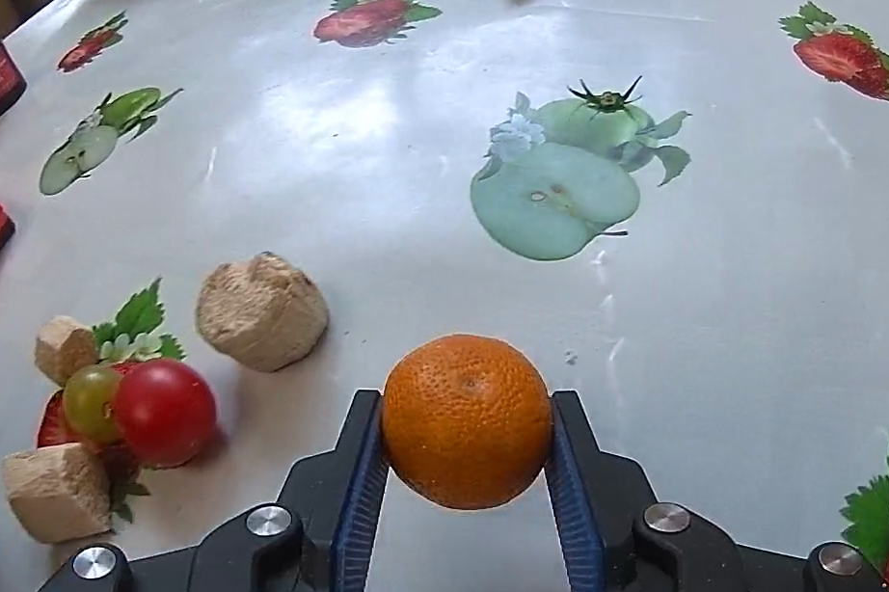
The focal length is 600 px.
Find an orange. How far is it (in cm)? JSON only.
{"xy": [467, 421], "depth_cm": 9.9}
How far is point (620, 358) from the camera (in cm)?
16.6
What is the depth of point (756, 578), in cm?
6.5
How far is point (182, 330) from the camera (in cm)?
19.5
